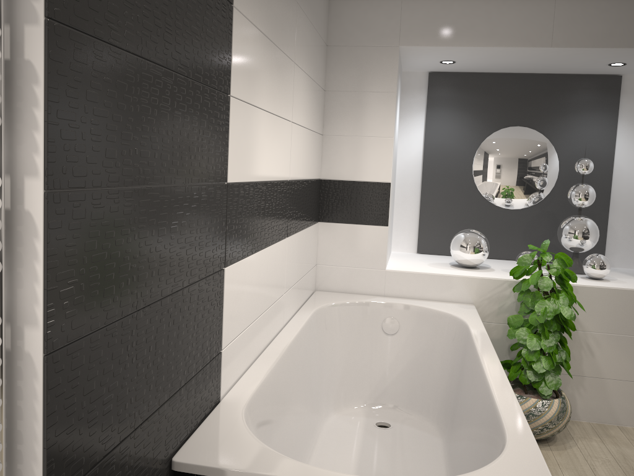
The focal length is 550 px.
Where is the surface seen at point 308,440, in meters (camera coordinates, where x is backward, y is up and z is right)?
(-2.76, -1.11, -0.04)

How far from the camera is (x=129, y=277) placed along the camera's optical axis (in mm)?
1196

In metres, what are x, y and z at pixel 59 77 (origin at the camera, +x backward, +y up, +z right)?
(-0.92, 0.24, -0.43)

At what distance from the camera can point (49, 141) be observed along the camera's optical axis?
91 cm

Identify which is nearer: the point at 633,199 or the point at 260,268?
the point at 260,268

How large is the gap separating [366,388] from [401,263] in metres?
0.90

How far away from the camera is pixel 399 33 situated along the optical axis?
3.38 metres

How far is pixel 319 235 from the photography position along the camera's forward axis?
141 inches

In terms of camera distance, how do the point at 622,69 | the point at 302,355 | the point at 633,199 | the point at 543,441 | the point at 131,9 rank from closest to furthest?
the point at 131,9, the point at 302,355, the point at 543,441, the point at 622,69, the point at 633,199

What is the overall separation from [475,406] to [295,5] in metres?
1.95

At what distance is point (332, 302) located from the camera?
10.8 ft

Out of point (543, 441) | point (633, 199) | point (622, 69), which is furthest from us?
point (633, 199)

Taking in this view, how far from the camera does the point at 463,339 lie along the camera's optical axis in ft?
9.76

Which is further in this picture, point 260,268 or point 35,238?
point 260,268

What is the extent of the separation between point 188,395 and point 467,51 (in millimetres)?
2756

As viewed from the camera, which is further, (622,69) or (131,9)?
(622,69)

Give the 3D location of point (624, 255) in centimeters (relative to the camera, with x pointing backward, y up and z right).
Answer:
(-405, -26, 227)

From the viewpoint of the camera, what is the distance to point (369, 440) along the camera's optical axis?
9.63 feet

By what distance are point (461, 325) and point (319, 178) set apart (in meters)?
1.24

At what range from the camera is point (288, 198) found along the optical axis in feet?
8.79

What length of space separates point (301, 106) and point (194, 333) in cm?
156

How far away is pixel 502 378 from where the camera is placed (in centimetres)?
217

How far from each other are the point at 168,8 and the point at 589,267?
3125mm
